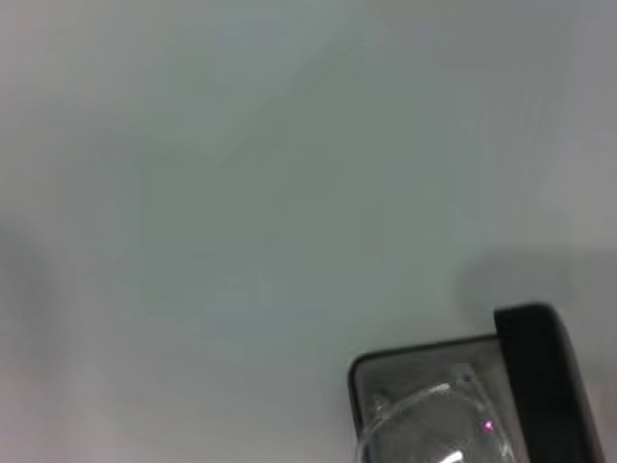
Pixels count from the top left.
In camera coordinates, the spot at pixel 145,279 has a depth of 29.5 centimetres.
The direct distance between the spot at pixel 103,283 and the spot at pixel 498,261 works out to 16.6 centimetres.
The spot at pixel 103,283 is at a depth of 29.4 centimetres.
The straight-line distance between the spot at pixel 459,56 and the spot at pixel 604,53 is 6.4 centimetres.
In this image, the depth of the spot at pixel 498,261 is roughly 29.9 centimetres.
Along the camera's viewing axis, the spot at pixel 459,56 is 32.5 centimetres out.
